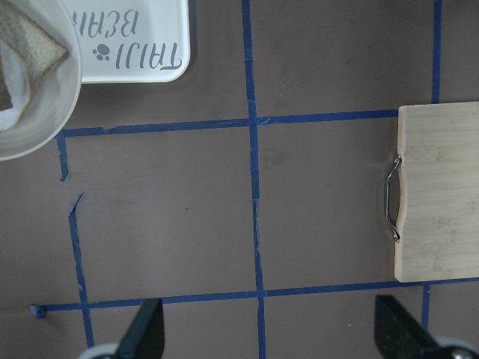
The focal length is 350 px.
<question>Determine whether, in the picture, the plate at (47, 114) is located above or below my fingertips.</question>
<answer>Above.</answer>
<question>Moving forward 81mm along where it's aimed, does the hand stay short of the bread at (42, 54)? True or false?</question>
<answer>True.</answer>
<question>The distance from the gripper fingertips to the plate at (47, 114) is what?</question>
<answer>285mm.</answer>
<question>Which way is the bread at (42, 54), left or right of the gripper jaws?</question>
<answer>Left.</answer>
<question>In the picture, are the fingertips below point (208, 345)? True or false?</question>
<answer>False.</answer>
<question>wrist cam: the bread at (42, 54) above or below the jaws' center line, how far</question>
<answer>155mm up.</answer>
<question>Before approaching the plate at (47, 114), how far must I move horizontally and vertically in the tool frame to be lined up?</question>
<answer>196mm left, 101mm up.</answer>
